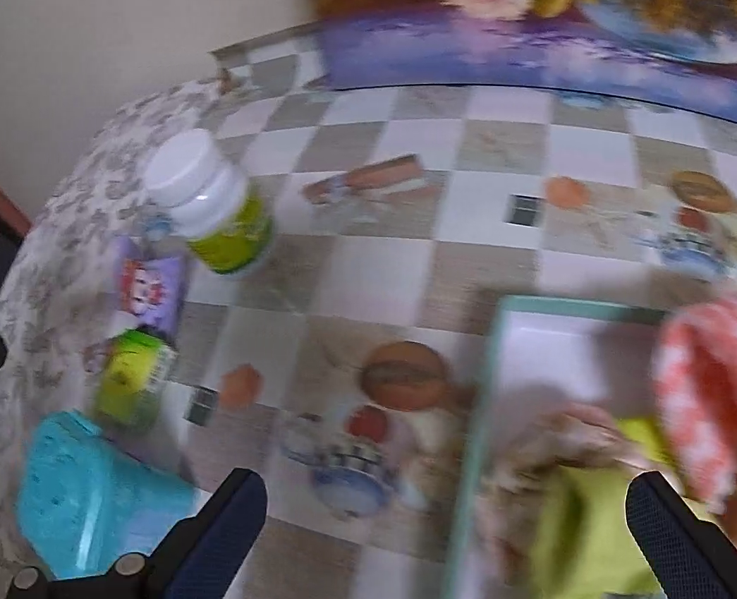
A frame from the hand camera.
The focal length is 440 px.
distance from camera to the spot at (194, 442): 25.5 cm
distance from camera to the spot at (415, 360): 23.7 cm
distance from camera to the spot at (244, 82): 46.8 cm
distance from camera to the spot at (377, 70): 37.0 cm
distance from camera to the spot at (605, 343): 20.4 cm
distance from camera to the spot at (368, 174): 32.3 cm
